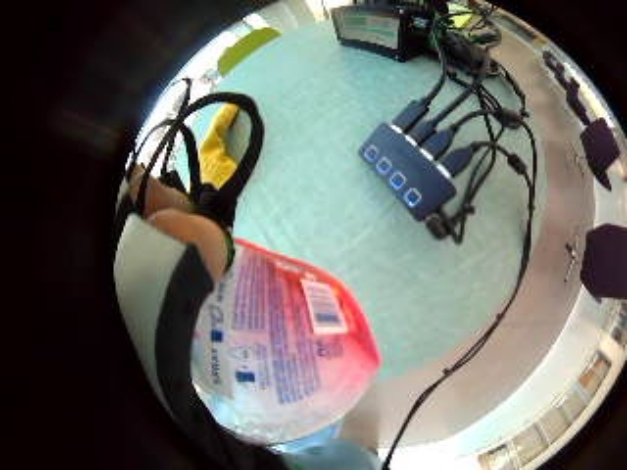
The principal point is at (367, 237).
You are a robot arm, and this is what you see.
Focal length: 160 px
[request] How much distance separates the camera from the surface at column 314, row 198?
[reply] About 0.159 m.
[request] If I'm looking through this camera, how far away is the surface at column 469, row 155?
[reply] About 0.092 m.
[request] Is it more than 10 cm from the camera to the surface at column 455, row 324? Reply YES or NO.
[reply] YES.
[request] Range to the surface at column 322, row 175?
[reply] About 0.156 m.
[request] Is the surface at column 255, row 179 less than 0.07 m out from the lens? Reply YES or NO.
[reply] NO.
